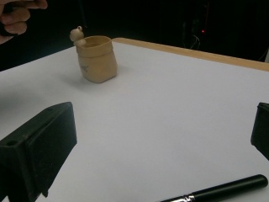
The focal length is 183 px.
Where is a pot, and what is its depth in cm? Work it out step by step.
Position in the image: (96, 59)
Edge pixels: (78, 58), (113, 47)
Size in the image = √((113 − 78)² + (58 − 47)²) = 37 px
Real size ≈ 7.2 cm
Distance = focal length × real size / size in the image = 183 × 7.2 / 37 = 35.6 cm
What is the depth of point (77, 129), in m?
0.263
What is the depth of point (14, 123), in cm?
28.5
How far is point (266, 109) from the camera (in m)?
0.079
